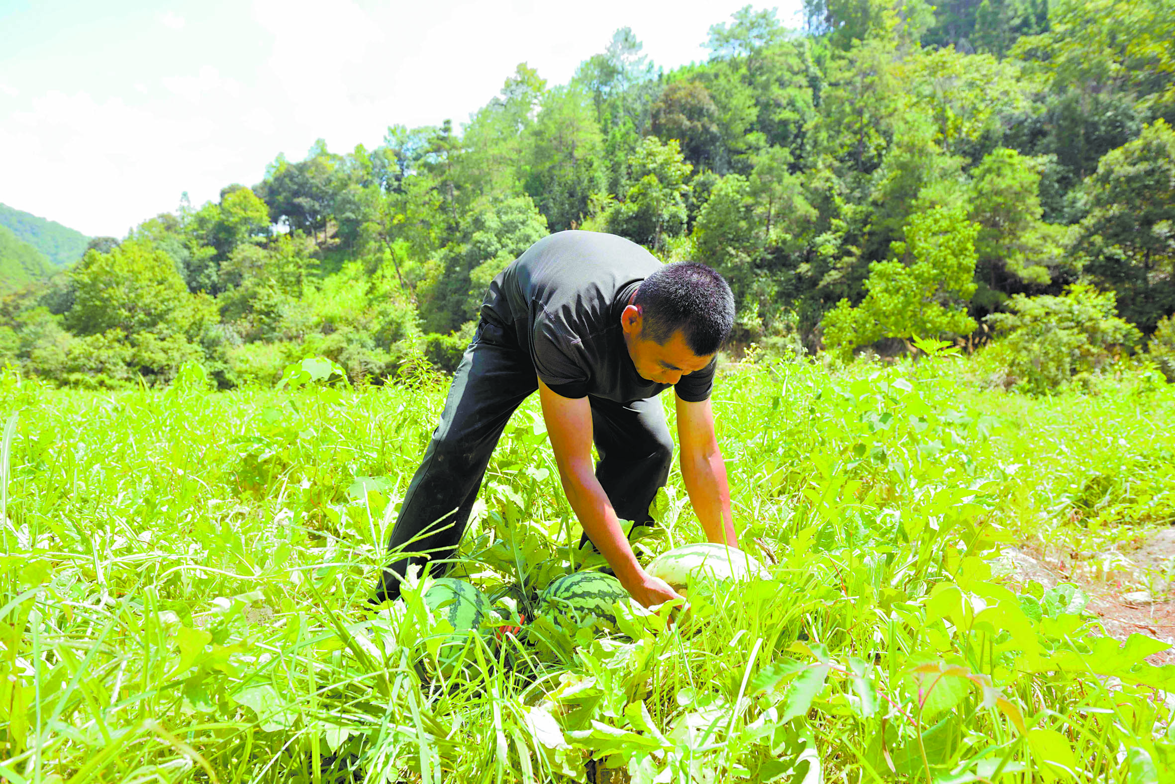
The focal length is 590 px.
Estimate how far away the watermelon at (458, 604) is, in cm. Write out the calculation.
Edges: (432, 584), (480, 621)
Physical size ≈ 16.7 cm
Apparent size = √((480 − 432)² + (621 − 584)²) = 61 px
Distance = focal length × physical size / apparent size = 590 × 16.7 / 61 = 161.5 cm
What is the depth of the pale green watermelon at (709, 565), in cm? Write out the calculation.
Edges: (647, 572), (754, 558)
Physical size ≈ 32.2 cm
Apparent size = √((754 − 647)² + (572 − 558)²) = 108 px
Distance = focal length × physical size / apparent size = 590 × 32.2 / 108 = 175.9 cm
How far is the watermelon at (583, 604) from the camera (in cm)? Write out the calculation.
Edges: (539, 599), (628, 599)
Physical size ≈ 25.2 cm
Apparent size = 628 − 539 = 89 px
Distance = focal length × physical size / apparent size = 590 × 25.2 / 89 = 167.1 cm
